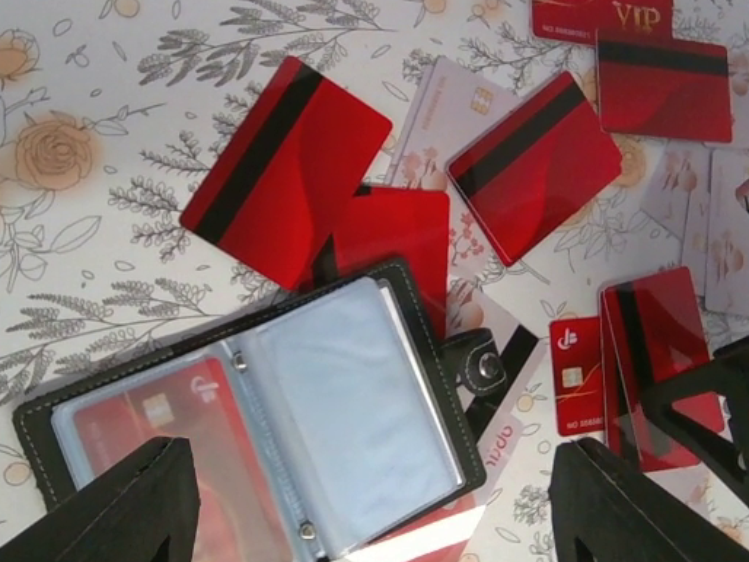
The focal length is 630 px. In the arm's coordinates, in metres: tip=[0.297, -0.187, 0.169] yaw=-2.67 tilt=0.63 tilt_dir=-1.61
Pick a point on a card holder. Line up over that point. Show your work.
Card holder: pixel (359, 392)
Going straight down, the gripper lands at: (243, 375)
Gap right in the image ≈ 0.046 m
Gap up in the image ≈ -0.008 m
Image right, in the arm's axes = (cos(yaw), sin(yaw)) = (cos(-2.67), sin(-2.67)) = (-0.891, -0.454)
Image up, in the arm's axes = (-sin(yaw), cos(yaw)) = (0.454, -0.891)
Move = gap right × image right + gap up × image up = 0.046 × (-0.891, -0.454) + (-0.008) × (0.454, -0.891) = (-0.045, -0.014) m
New position = tip + move = (0.297, -0.187) + (-0.045, -0.014) = (0.252, -0.201) m
Distance to move = √((-0.045)² + (-0.014)²) = 0.047 m
Lined up to begin with (within 0.02 m)? 0.047 ≥ 0.02, so no
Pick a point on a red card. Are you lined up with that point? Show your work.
Red card: pixel (209, 433)
Going straight down, the gripper lands at: (243, 375)
Gap right in the image ≈ -0.013 m
Gap up in the image ≈ -0.020 m
Image right, in the arm's axes = (cos(yaw), sin(yaw)) = (cos(-2.67), sin(-2.67)) = (-0.891, -0.454)
Image up, in the arm's axes = (-sin(yaw), cos(yaw)) = (0.454, -0.891)
Move = gap right × image right + gap up × image up = -0.013 × (-0.891, -0.454) + (-0.020) × (0.454, -0.891) = (0.003, 0.024) m
New position = tip + move = (0.297, -0.187) + (0.003, 0.024) = (0.300, -0.163) m
Distance to move = √(0.003² + 0.024²) = 0.024 m
Lined up (within 0.02 m)? 0.024 ≥ 0.02, so no
